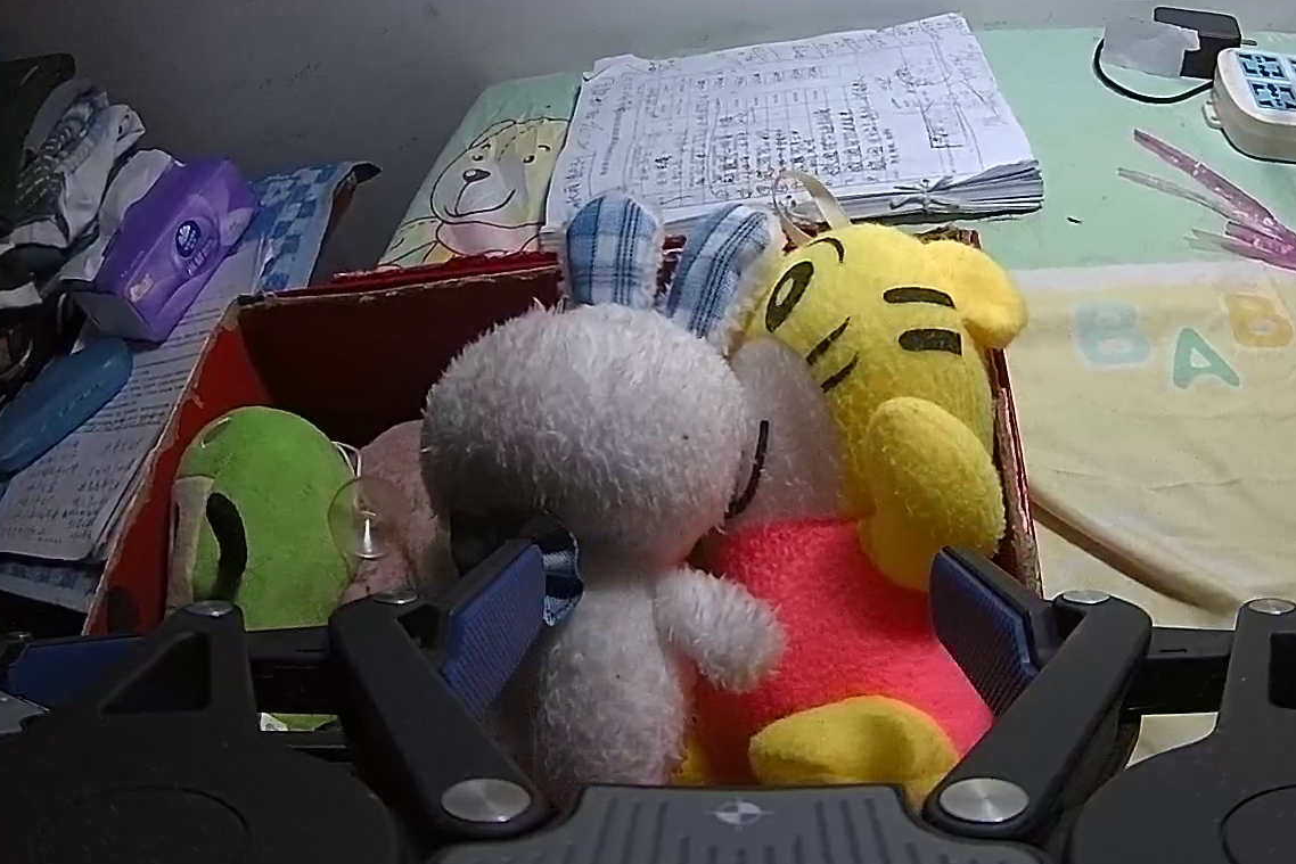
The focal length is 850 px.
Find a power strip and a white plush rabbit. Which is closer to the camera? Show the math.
Power strip: at (1279, 107), depth ≈ 44.2 cm
White plush rabbit: at (601, 414), depth ≈ 17.5 cm
Compare the depths: 17.5 < 44.2
Answer: white plush rabbit
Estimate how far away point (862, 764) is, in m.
0.159
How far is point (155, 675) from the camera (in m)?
0.068
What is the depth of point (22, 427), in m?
0.461
